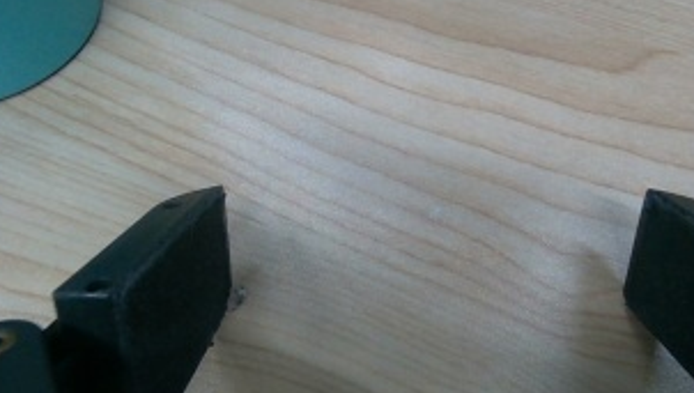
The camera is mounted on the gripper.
Q1. what is distance between the spot at 518,178 and the spot at 509,371
(Unit: inches) Tell me briefly.
A1. The straight-line distance between the spot at 518,178 and the spot at 509,371 is 1.7 inches.

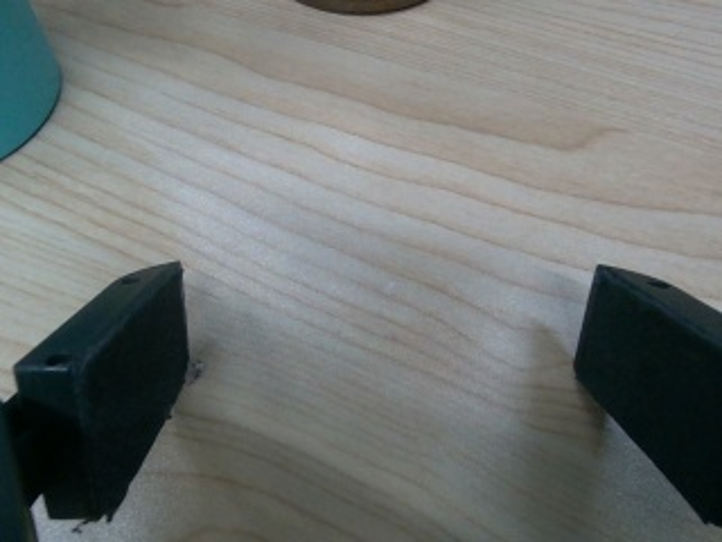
Q2. what is distance between the spot at 425,396 and the spot at 495,89
(Unit: inches) Tell me briefly.
A2. The straight-line distance between the spot at 425,396 and the spot at 495,89 is 3.6 inches.

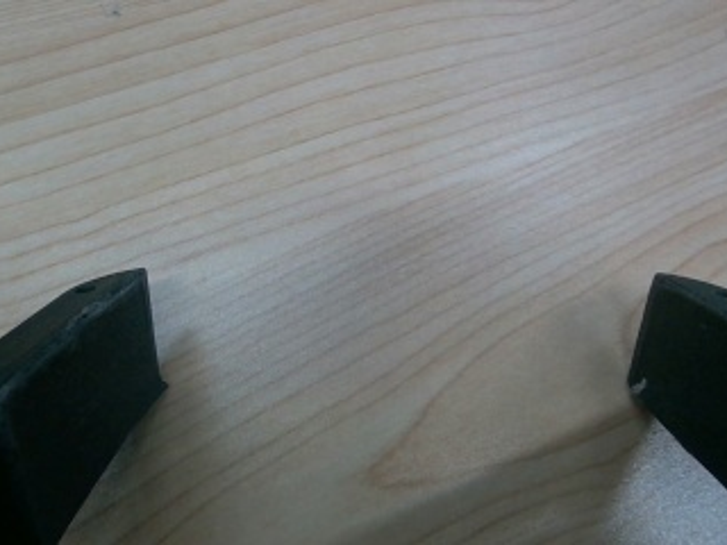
Q3. what is distance between the spot at 439,253 and the spot at 262,525
(Unit: inches) Tell me briefly.
A3. The straight-line distance between the spot at 439,253 and the spot at 262,525 is 2.5 inches.

